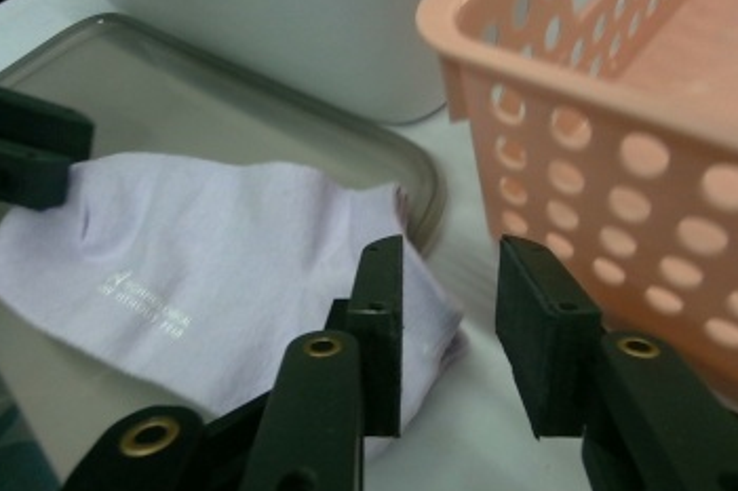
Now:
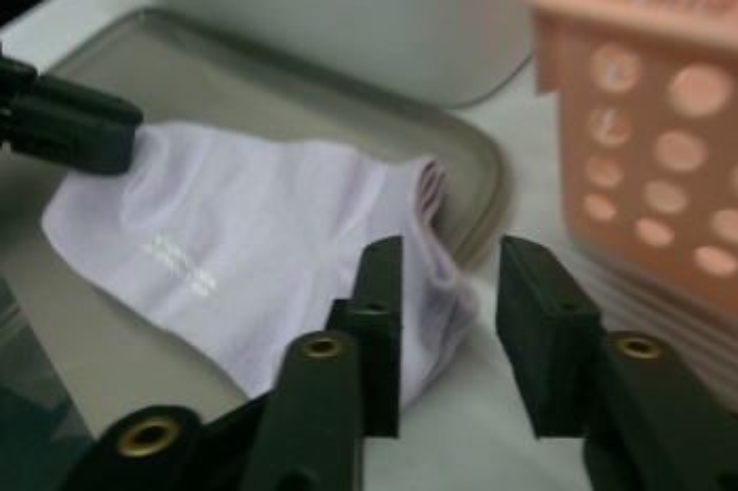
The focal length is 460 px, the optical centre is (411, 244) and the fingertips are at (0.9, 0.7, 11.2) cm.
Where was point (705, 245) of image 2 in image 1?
[598, 257]
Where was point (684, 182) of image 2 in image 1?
[574, 202]
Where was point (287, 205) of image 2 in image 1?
[255, 230]
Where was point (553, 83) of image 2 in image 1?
[464, 113]
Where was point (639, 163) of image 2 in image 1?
[538, 184]
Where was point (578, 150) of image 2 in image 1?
[492, 171]
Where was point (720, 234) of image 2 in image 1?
[607, 248]
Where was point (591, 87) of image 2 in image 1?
[493, 119]
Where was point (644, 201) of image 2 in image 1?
[547, 217]
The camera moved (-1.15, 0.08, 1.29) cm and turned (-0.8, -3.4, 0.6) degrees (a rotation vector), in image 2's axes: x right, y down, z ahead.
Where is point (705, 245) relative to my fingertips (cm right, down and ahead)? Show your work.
Same point in image 1: (598, 257)
Lens distortion: small
With the camera's turn undone = (598, 257) rotated by (0.8, 3.4, -0.6) degrees = (631, 249)
Shift in x = 631 - 705 = -74 px
Pixels from centre = 631 - 411 = 220 px
Depth = (focal length × move right - pixels from centre × move ahead) / shift = (460 × (-1.15) - 220 × 1.29) / (-74) = (-529 - 283.8) / (-74) = -812.8 / (-74) = 11.0 cm
Right of the camera = (x - centre x) × depth / focal length = (705 - 411) × 11.0 / 460 = 7.0 cm
Down from the camera = (y - centre y) × depth / focal length = (245 - 244) × 11.0 / 460 = 0.0 cm
From the fingertips = (right, down, depth) - fingertips = (7.0, 0.0, 11.0) - (0.9, 0.7, 11.2) = (6.1, -0.7, -0.2) cm
Would the fingertips close on that exact spot? no
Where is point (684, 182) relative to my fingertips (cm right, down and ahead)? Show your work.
Same point in image 1: (574, 202)
Lens distortion: small
With the camera's turn undone = (574, 202) rotated by (0.8, 3.4, -0.6) degrees = (605, 193)
Shift in x = 605 - 684 = -79 px
Pixels from centre = 605 - 411 = 194 px
Depth = (focal length × move right - pixels from centre × move ahead) / shift = (460 × (-1.15) - 194 × 1.29) / (-79) = (-529 - 250.26) / (-79) = -779.26 / (-79) = 9.9 cm
Right of the camera = (x - centre x) × depth / focal length = (684 - 411) × 9.9 / 460 = 5.9 cm
Down from the camera = (y - centre y) × depth / focal length = (182 - 244) × 9.9 / 460 = -1.3 cm
From the fingertips = (right, down, depth) - fingertips = (5.9, -1.3, 9.9) - (0.9, 0.7, 11.2) = (5.0, -2.0, -1.3) cm
Would the fingertips close on that exact spot? no
